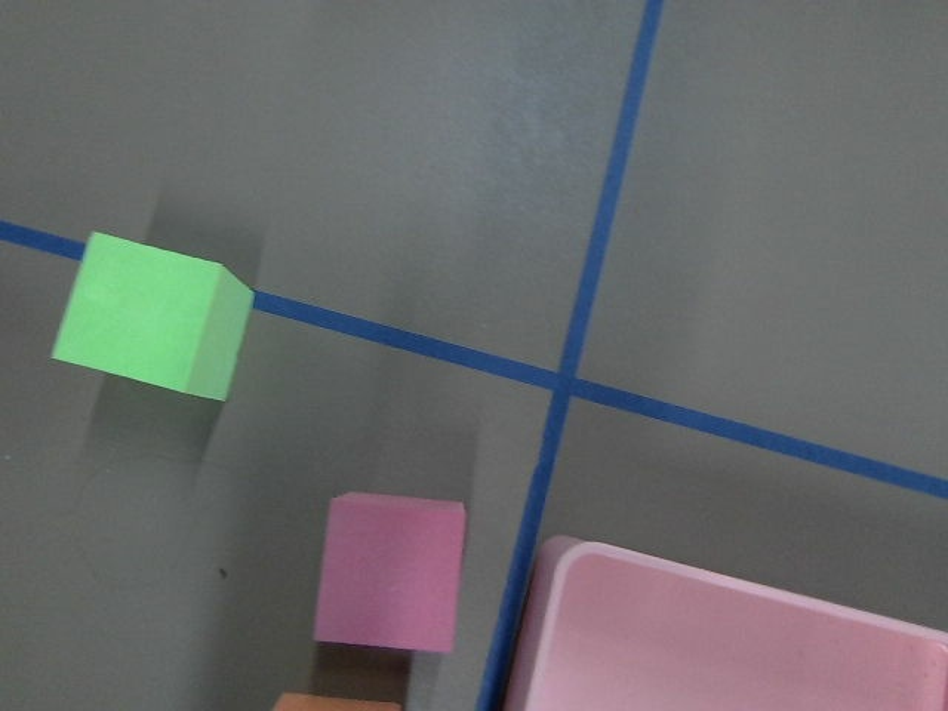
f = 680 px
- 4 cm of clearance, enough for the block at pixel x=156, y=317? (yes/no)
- No
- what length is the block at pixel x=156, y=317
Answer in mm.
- 83 mm.
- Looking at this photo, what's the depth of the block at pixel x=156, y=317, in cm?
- 30.2 cm from the camera.
